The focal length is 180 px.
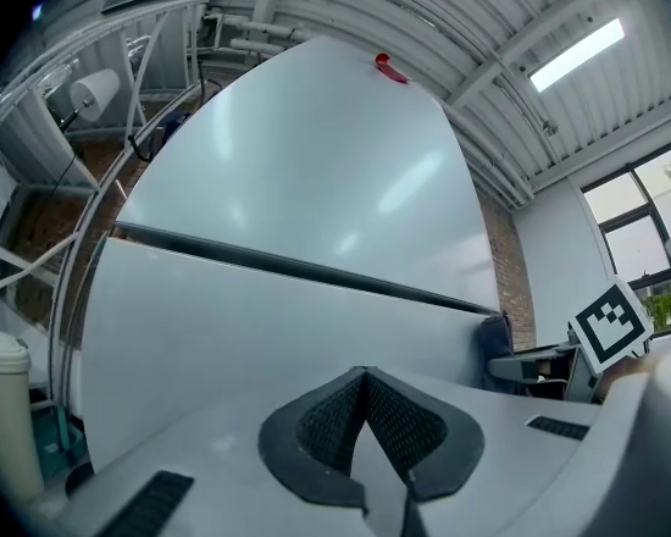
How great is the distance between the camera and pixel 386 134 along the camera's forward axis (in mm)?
255

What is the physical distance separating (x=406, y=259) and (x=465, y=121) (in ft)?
6.689

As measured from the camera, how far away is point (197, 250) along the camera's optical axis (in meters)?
0.122

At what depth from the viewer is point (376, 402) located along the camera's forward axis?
0.086 m

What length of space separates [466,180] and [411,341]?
0.405 meters

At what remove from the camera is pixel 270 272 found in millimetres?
130

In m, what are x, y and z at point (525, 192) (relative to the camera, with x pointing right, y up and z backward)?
(2.507, 1.092, -1.647)

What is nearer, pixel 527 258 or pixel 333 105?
pixel 333 105

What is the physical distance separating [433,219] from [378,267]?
0.428 ft

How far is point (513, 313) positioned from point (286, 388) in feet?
7.168

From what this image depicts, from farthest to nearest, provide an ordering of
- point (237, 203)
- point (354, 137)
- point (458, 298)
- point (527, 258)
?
point (527, 258) → point (354, 137) → point (458, 298) → point (237, 203)

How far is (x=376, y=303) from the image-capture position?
151mm

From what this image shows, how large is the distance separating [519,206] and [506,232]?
0.652m

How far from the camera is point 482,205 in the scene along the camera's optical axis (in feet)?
5.507

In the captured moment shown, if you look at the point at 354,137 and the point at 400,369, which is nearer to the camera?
the point at 400,369

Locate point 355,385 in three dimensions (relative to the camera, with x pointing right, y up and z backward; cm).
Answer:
(1.0, -6.4, -9.0)

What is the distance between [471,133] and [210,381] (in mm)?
2300

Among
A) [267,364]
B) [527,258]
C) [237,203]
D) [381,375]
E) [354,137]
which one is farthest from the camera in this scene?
[527,258]

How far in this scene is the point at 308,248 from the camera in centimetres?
14.5

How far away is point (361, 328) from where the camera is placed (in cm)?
14.0

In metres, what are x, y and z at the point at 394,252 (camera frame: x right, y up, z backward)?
(0.059, 0.017, -0.178)

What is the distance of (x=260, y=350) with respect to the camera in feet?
0.367

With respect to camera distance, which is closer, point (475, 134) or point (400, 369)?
point (400, 369)
